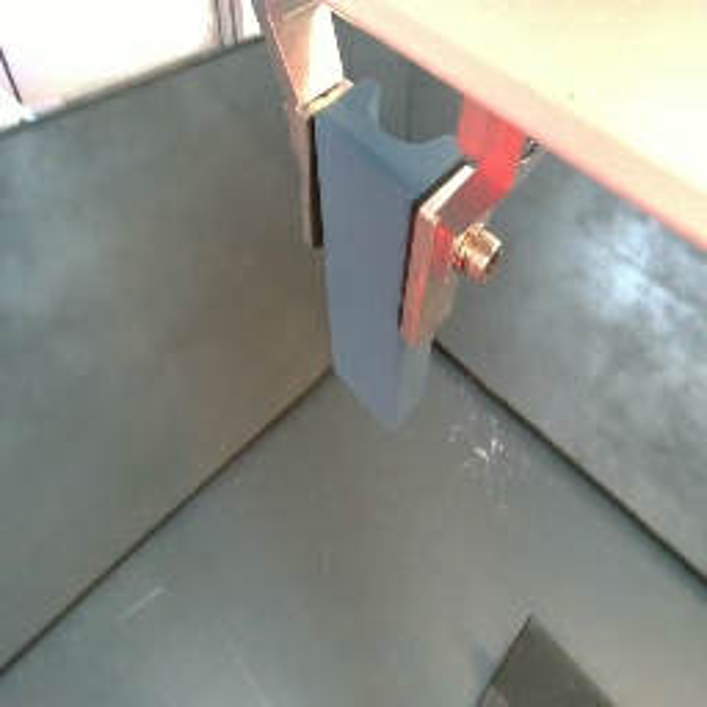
The picture puts the point at <17, 200> at a depth of 25.9 cm.
Looking through the camera, the point at <316, 639> is about 27.3 cm away.
From where the picture was taken, the point at <468, 451> is about 35.0 cm away.
The range from the camera to the point at <285, 470> is 33.3 cm.
The camera is separated from the point at <528, 349> by 35.9 cm.
The distance between the camera and the point at <515, 219> comes out to 37.4 cm.
As the crow flies, the point at <515, 219> to the point at <17, 200> is 36.4 cm.
